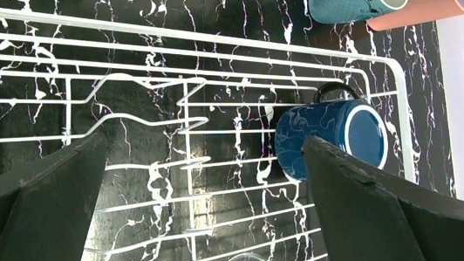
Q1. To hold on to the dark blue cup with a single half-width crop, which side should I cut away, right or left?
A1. left

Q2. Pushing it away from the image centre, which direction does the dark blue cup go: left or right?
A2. right

